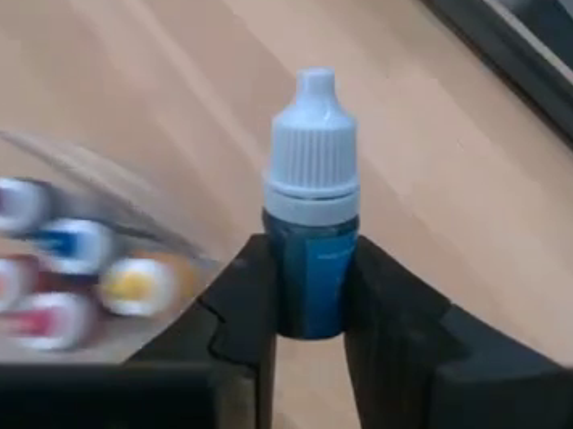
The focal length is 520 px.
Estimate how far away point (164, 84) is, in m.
0.366
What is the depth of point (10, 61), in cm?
38.7
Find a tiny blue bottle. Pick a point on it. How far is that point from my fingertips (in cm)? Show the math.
Where the fingertips would meet: pixel (306, 272), depth ~ 10.9 cm
Tiny blue bottle: pixel (313, 190), depth ~ 9.1 cm
Ahead = object depth - fingertip depth = 9.1 - 10.9 = -1.8 cm
Right of the fingertips ~ -0.1 cm
Down from the fingertips ~ -1.7 cm
Straight-line distance = sqrt(ahead**2 + right**2 + down**2) = sqrt((-1.8)**2 + (-0.1)**2 + (-1.7)**2) = 2.5 cm
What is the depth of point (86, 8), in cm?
38.6
